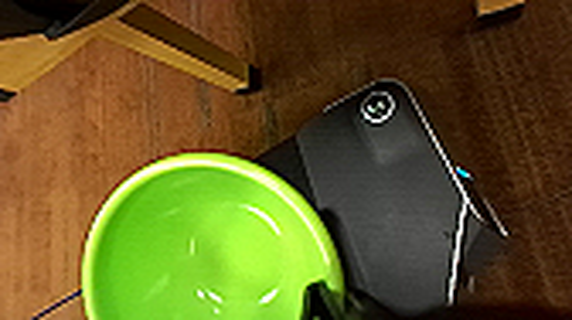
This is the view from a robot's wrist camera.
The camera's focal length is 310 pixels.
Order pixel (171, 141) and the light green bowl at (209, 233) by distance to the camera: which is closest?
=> light green bowl at (209, 233)
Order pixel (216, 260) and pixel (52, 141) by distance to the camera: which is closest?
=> pixel (216, 260)
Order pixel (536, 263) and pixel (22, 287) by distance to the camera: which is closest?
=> pixel (536, 263)
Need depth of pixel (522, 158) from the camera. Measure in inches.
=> 25
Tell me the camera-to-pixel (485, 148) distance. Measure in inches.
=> 27
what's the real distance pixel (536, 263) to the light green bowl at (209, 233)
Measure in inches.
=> 29
